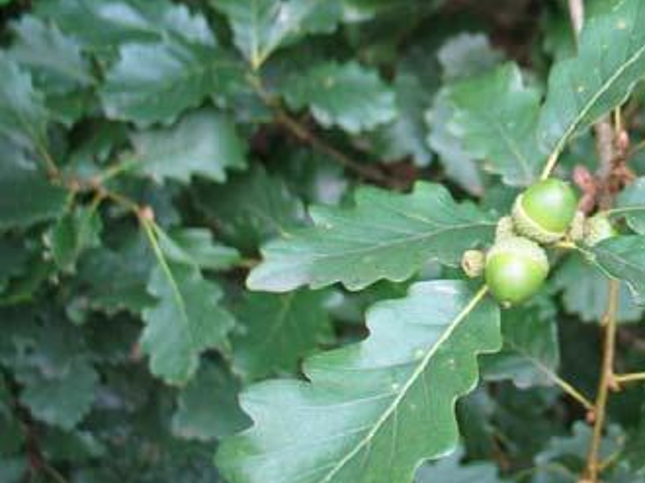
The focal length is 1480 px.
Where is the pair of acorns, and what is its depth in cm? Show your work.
Pixel: (530, 237)
Edges: (485, 282), (577, 202)
Size in pixels = √((577 - 485)² + (282 - 202)²) = 122 px
True size ≈ 3.1 cm
Distance from the camera = focal length · true size / size in pixels = 1480 · 3.1 / 122 = 37.6 cm
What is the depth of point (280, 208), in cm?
56.8
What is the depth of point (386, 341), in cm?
37.9
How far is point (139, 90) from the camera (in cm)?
52.3
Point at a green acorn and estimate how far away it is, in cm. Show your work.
Pixel: (544, 210)
Edges: (520, 233), (569, 186)
Size in pixels = √((569 - 520)² + (233 - 186)²) = 68 px
True size ≈ 1.7 cm
Distance from the camera = focal length · true size / size in pixels = 1480 · 1.7 / 68 = 37.0 cm
